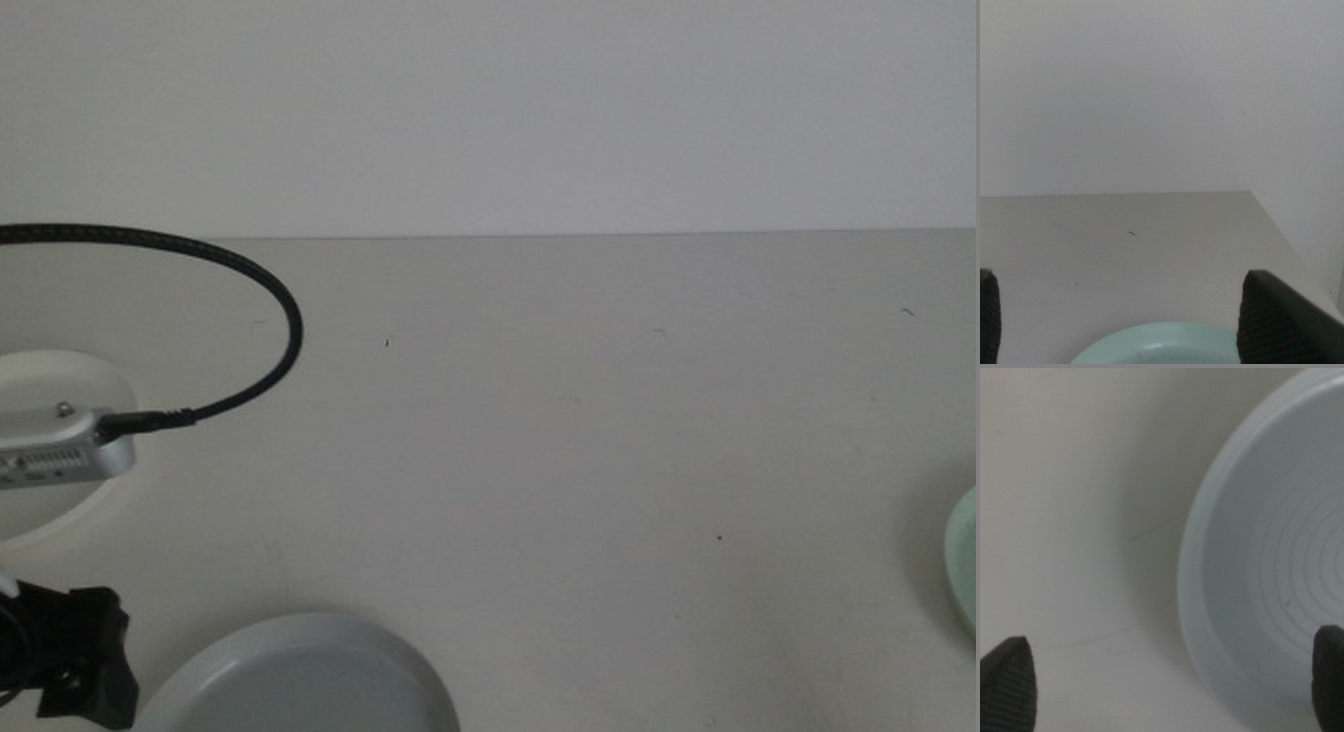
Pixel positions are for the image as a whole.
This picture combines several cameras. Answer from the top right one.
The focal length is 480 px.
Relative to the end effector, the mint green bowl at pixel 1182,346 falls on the right.
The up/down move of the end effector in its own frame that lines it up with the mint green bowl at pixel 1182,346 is 17.9 centimeters down.
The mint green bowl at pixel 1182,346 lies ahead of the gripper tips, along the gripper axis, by 19.7 centimeters.
